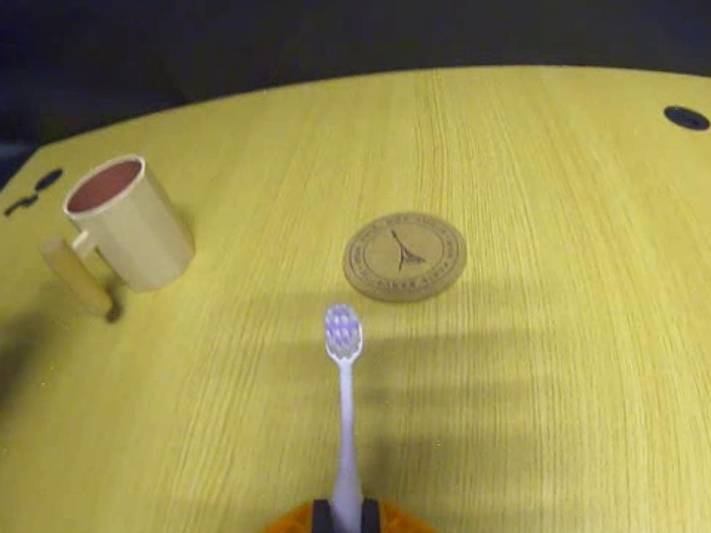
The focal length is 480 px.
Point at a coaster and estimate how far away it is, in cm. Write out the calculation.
Position in the image: (405, 256)
Endpoints: (345, 257), (465, 257)
Span in pixels = 465 - 345 = 120 px
Real span ≈ 8.9 cm
Depth = focal length × real span / span in pixels = 480 × 8.9 / 120 = 35.6 cm
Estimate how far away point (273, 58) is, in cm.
51.9
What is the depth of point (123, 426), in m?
0.31
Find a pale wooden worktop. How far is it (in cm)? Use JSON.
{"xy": [636, 380], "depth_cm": 24.3}
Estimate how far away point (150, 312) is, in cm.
37.1
